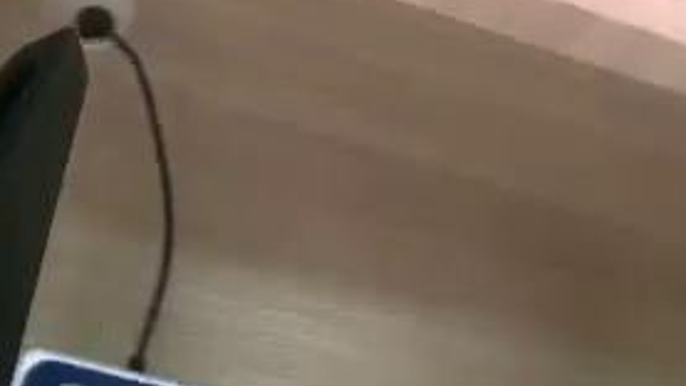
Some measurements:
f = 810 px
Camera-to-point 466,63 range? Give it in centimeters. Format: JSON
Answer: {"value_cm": 52.6}
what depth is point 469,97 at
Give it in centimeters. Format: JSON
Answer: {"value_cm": 52.0}
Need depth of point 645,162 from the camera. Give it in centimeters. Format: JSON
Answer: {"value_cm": 54.3}
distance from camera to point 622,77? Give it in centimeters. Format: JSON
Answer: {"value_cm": 54.5}
